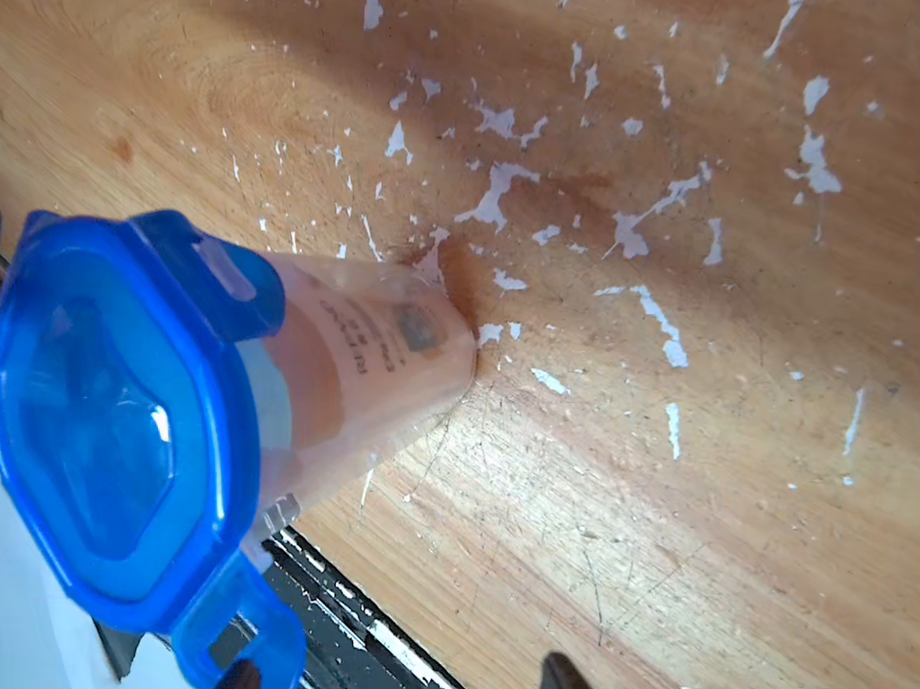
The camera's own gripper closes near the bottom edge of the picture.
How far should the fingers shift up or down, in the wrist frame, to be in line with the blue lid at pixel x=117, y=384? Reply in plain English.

3.6 cm up in the tool frame.

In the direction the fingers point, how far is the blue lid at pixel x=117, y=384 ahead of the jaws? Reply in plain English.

I'd say 3.7 cm.

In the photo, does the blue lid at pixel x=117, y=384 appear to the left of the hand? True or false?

True

